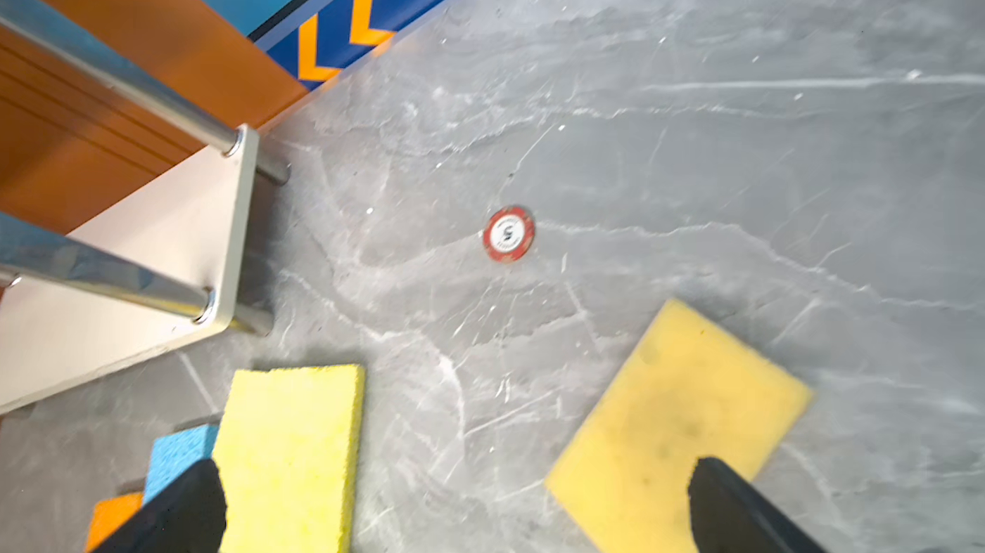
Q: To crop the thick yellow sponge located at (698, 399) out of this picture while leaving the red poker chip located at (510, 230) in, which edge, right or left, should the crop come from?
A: Right
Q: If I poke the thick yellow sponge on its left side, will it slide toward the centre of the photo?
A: No
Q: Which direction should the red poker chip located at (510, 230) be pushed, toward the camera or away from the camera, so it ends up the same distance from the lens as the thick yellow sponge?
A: Toward the camera
